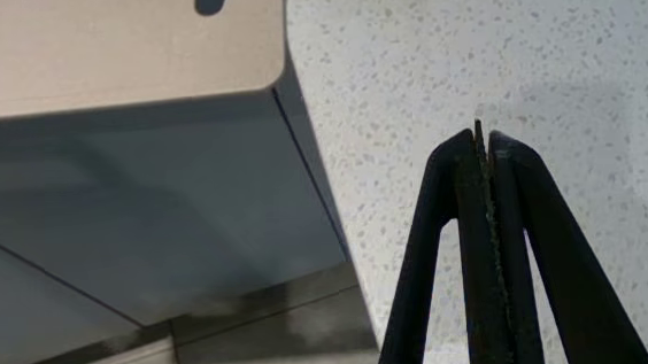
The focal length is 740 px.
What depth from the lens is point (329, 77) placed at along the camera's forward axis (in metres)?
0.387

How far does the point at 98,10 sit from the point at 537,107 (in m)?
0.240

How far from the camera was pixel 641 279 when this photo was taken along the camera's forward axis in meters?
0.321

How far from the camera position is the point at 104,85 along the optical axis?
0.401 metres

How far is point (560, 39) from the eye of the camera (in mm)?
376

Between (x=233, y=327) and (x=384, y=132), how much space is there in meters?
1.008

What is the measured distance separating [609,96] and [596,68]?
17mm

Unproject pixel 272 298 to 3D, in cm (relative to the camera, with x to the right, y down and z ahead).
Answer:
(-8.5, 20.4, 132.9)

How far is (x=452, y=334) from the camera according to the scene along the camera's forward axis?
0.323 metres

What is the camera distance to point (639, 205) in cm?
33.5

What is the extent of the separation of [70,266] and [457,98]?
23.69 inches

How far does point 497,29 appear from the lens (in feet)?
1.260

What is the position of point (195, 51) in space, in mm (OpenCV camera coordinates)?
(-65, -68, 401)

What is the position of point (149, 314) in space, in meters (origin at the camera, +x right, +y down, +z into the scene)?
(-0.233, 0.181, 1.062)

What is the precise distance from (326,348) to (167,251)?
0.501 m

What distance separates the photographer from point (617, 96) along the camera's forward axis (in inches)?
14.12

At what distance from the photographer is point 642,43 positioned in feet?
1.206
